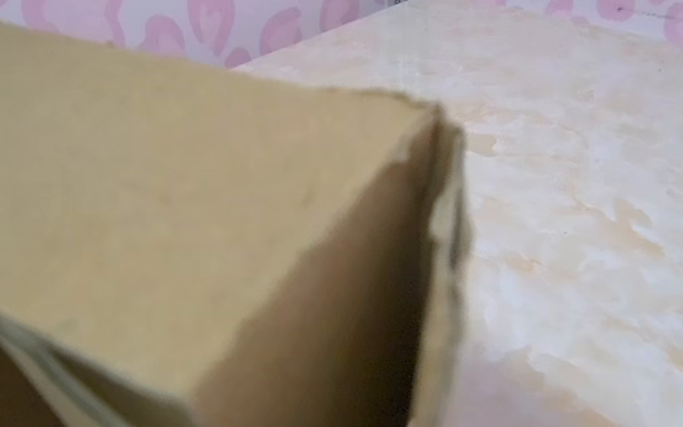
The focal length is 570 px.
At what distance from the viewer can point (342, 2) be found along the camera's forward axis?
72.2 cm

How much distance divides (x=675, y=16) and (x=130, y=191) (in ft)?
1.88

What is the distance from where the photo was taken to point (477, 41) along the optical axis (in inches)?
21.53

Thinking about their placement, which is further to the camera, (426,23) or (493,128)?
(426,23)

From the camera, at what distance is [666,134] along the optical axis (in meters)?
0.38

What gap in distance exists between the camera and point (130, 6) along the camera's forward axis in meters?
0.58

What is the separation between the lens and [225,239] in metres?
0.06

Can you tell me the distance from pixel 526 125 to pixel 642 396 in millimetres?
226

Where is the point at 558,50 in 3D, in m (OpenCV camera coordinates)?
(0.181, -0.122, 0.512)

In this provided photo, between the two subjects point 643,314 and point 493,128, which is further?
point 493,128

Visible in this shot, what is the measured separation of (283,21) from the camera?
0.68 m

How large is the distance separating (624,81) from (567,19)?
166 millimetres

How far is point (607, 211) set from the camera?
1.045ft

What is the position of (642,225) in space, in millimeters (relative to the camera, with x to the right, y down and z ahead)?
(159, 9, 306)

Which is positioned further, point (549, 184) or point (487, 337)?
point (549, 184)

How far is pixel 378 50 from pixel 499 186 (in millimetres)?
243

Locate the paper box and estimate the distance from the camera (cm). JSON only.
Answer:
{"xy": [51, 188], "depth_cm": 6.9}

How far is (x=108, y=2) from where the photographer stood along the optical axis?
56.6 cm
